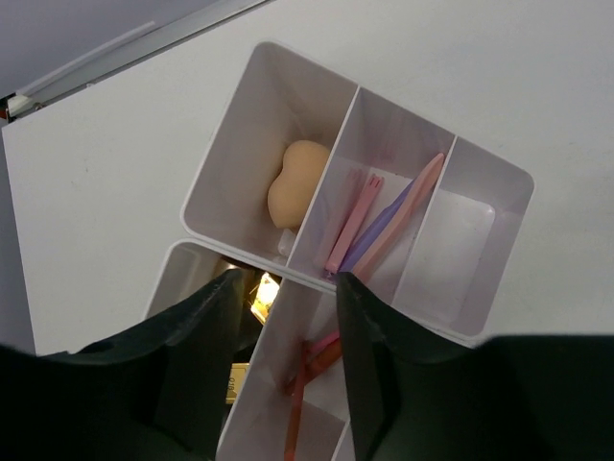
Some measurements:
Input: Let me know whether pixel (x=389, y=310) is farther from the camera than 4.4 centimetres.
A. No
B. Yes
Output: B
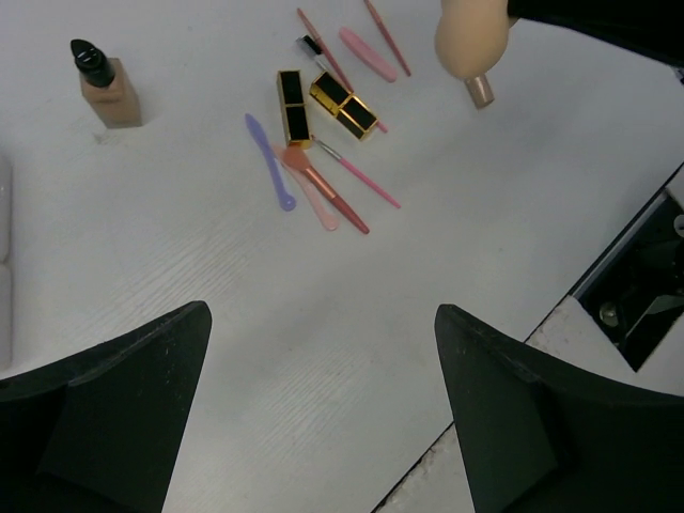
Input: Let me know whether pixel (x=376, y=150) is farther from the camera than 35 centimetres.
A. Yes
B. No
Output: A
